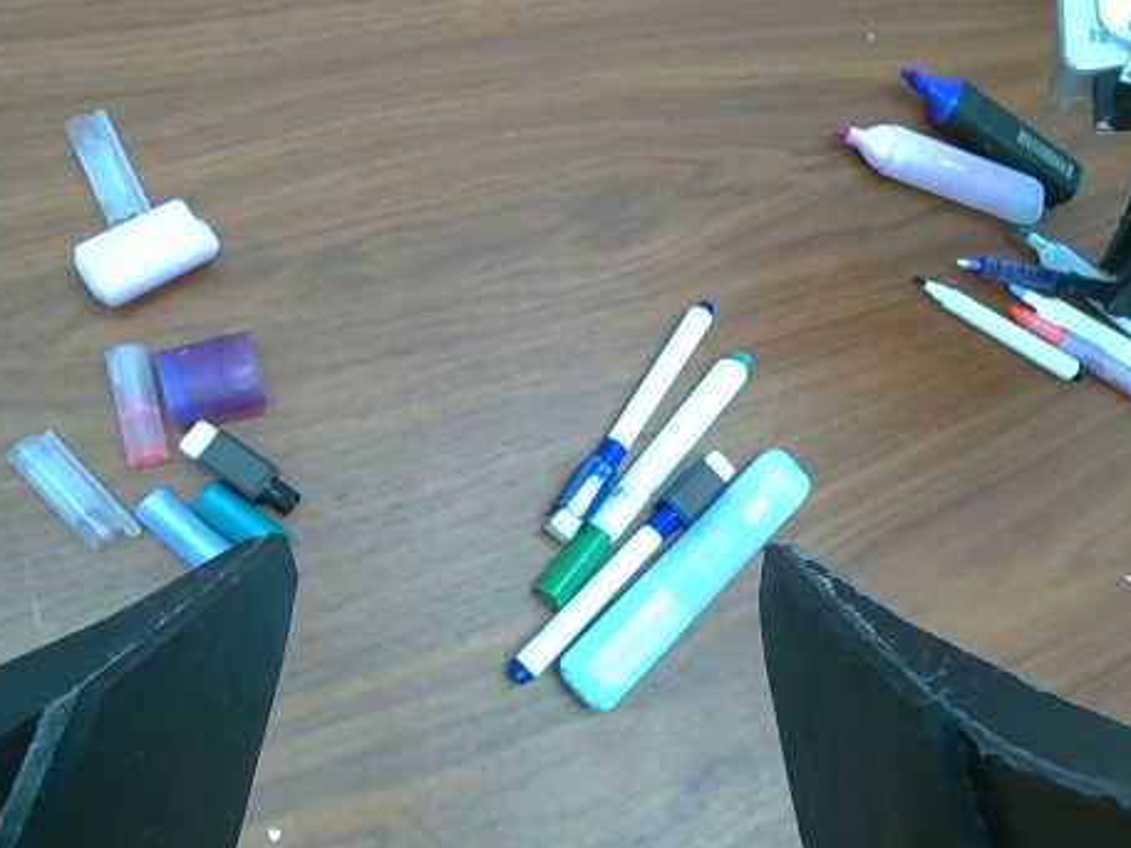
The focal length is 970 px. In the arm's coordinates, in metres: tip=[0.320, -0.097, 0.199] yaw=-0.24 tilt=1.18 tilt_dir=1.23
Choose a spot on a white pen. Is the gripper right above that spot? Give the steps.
White pen: pixel (1015, 338)
Going straight down, the gripper lands at: (410, 652)
Offset right in the picture: about 0.251 m
Offset up in the picture: about 0.136 m
Picture right, in the arm's axes = (cos(yaw), sin(yaw)) = (cos(-0.24), sin(-0.24)) = (0.971, -0.238)
Picture up, in the arm's axes = (-sin(yaw), cos(yaw)) = (0.238, 0.971)
Move = offset right * picture right + offset up * picture up = 0.251 * (0.971, -0.238) + 0.136 * (0.238, 0.971) = (0.276, 0.072) m
Target = tip + move = (0.320, -0.097) + (0.276, 0.072) = (0.596, -0.025) m
Length of the move = sqrt(0.276^2 + 0.072^2) = 0.285 m
Lined up (within 0.02 m)? 0.285 >= 0.02, so no
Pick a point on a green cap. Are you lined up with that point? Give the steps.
Green cap: pixel (586, 554)
Going straight down, the gripper lands at: (410, 652)
Offset right in the picture: about 0.058 m
Offset up in the picture: about 0.034 m
Picture right, in the arm's axes = (cos(yaw), sin(yaw)) = (cos(-0.24), sin(-0.24)) = (0.971, -0.238)
Picture up, in the arm's axes = (-sin(yaw), cos(yaw)) = (0.238, 0.971)
Move = offset right * picture right + offset up * picture up = 0.058 * (0.971, -0.238) + 0.034 * (0.238, 0.971) = (0.064, 0.019) m
Target = tip + move = (0.320, -0.097) + (0.064, 0.019) = (0.384, -0.078) m
Length of the move = sqrt(0.064^2 + 0.019^2) = 0.067 m
Lined up (within 0.02 m)? 0.067 >= 0.02, so no
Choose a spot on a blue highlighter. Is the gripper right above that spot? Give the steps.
Blue highlighter: pixel (641, 628)
Going straight down, the gripper lands at: (410, 652)
Offset right in the picture: about 0.075 m
Offset up in the picture: about 0.008 m
Picture right, in the arm's axes = (cos(yaw), sin(yaw)) = (cos(-0.24), sin(-0.24)) = (0.971, -0.238)
Picture up, in the arm's axes = (-sin(yaw), cos(yaw)) = (0.238, 0.971)
Move = offset right * picture right + offset up * picture up = 0.075 * (0.971, -0.238) + 0.008 * (0.238, 0.971) = (0.075, -0.010) m
Target = tip + move = (0.320, -0.097) + (0.075, -0.010) = (0.395, -0.107) m
Length of the move = sqrt(0.075^2 + (-0.010)^2) = 0.076 m
Lined up (within 0.02 m)? 0.076 >= 0.02, so no
